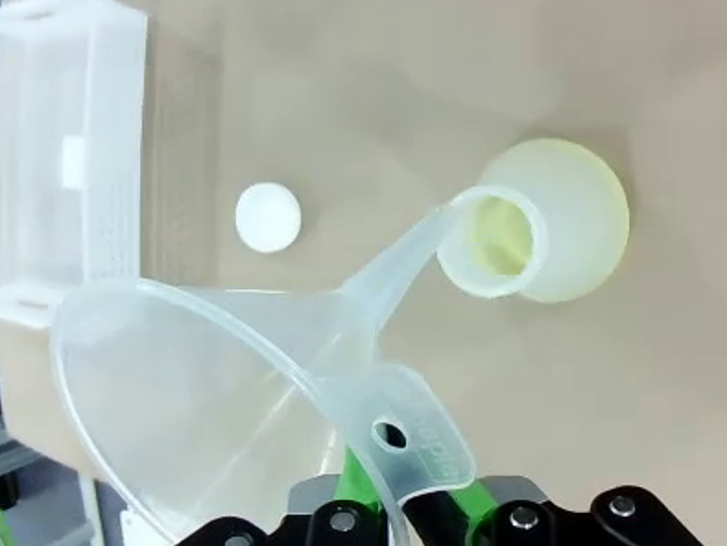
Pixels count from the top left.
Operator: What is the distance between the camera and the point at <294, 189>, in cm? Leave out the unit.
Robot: 50.6
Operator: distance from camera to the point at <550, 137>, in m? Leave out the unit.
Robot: 0.418
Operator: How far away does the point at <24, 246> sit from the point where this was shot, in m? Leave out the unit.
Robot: 0.658
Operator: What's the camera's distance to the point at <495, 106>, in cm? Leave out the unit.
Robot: 43.1
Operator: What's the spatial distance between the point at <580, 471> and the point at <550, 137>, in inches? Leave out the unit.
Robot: 9.0
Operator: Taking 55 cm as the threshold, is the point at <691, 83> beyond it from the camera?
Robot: nope
